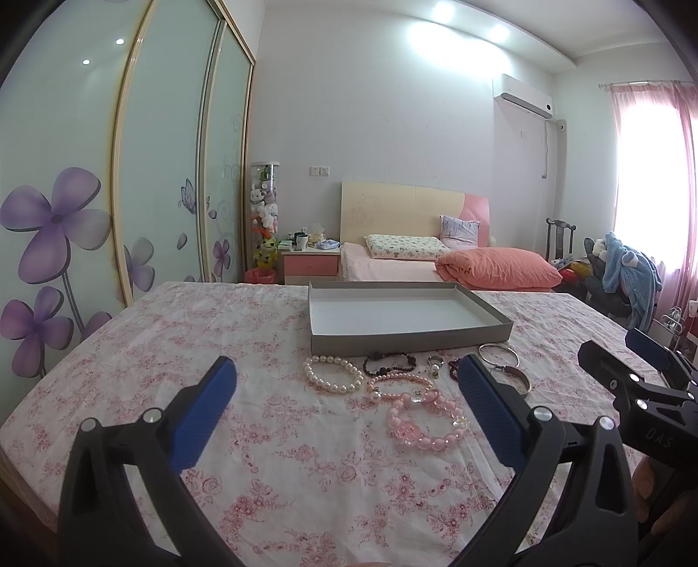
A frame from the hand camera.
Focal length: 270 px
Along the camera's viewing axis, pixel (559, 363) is 0.31 m out.
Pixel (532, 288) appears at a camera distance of 1.29 m.
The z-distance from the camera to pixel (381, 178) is 2.28 m.
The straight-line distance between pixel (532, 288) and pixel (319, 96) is 2.28 m.
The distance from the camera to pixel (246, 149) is 2.06 m.
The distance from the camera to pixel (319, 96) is 1.97 m.
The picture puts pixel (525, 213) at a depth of 2.50 m.
